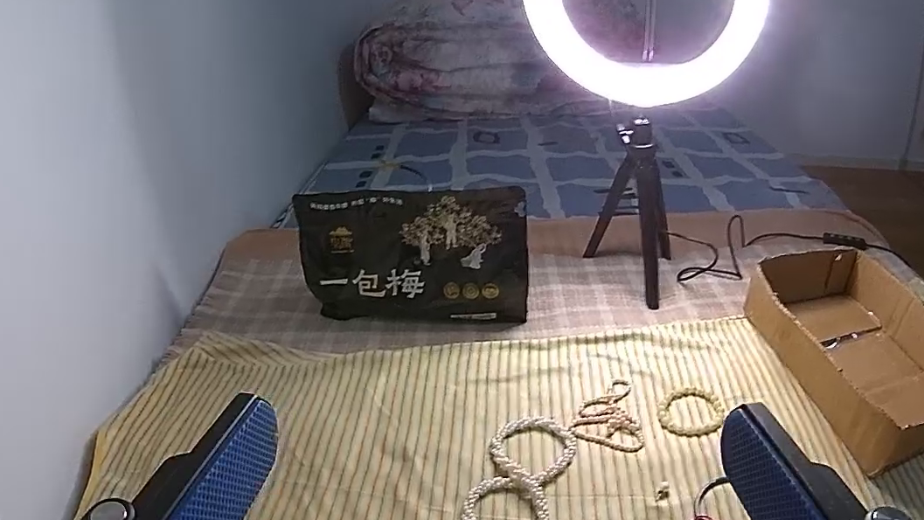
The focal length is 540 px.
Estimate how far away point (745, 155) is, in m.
1.068
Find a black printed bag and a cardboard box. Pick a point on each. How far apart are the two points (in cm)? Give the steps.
Black printed bag: at (431, 255), depth ≈ 53.8 cm
Cardboard box: at (897, 382), depth ≈ 41.7 cm
Offset across the image ≈ 48.4 cm
Depth offset = 53.8 - 41.7 = 12.1 cm
Distance = √(offset across the image² + depth offset²) = √(48.4² + 12.1²) = 49.9 cm
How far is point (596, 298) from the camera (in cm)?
59.9
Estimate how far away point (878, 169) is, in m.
1.867
